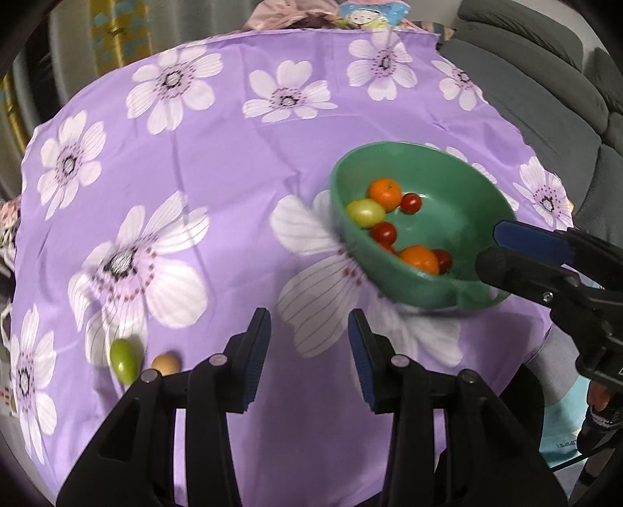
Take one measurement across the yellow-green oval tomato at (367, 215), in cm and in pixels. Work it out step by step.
Physical size ≈ 3.3 cm
Edge pixels: (359, 198), (373, 226)
Size in the image = √((373 - 359)² + (226 - 198)²) = 31 px
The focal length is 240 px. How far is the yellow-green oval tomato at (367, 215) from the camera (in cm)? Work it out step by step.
Depth = focal length × physical size / size in the image = 240 × 3.3 / 31 = 25.5 cm
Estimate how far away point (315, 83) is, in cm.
51.1
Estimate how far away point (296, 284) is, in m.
0.217
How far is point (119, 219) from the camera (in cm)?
27.4
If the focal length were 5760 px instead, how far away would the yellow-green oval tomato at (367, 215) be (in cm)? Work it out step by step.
Depth = focal length × physical size / size in the image = 5760 × 3.3 / 31 = 613.2 cm
